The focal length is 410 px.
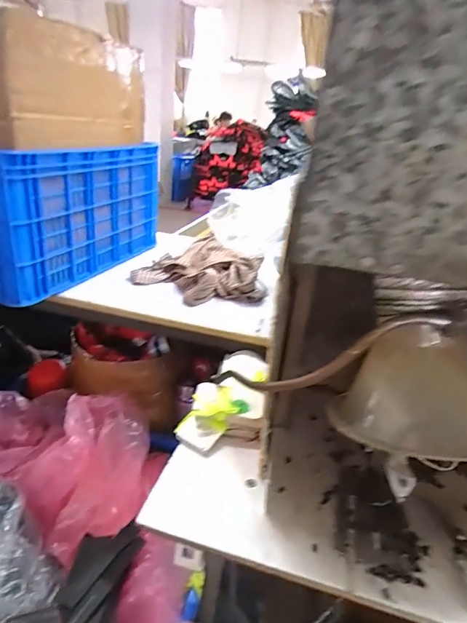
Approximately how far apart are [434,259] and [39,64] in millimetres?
753

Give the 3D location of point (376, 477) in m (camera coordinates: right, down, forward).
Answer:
(0.223, 0.259, 0.633)

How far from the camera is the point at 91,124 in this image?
894 millimetres

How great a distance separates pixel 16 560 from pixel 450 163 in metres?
0.851

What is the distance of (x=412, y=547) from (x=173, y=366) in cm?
66.4

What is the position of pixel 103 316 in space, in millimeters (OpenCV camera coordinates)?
(-292, 11, 910)

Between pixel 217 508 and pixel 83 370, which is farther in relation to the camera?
pixel 83 370

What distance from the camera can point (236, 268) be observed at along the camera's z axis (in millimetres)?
1016

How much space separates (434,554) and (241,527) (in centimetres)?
25.1

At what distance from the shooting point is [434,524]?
56.5cm

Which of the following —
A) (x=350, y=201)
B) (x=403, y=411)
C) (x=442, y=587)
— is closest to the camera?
(x=350, y=201)

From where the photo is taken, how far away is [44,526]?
829 millimetres

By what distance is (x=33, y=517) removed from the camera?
80.8cm

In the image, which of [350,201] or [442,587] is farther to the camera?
[442,587]

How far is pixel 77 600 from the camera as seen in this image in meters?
0.660

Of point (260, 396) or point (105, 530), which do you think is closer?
point (260, 396)

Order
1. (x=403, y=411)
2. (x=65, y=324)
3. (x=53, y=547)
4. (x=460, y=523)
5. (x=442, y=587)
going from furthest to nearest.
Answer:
(x=65, y=324) → (x=53, y=547) → (x=460, y=523) → (x=442, y=587) → (x=403, y=411)

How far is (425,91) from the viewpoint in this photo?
291 millimetres

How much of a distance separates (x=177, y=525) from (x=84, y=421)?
470 mm

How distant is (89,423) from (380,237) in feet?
2.626

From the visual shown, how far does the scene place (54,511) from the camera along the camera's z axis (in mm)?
836

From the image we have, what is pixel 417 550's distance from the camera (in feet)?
1.733

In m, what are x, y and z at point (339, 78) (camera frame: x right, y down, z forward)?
(0.078, -0.171, 0.297)
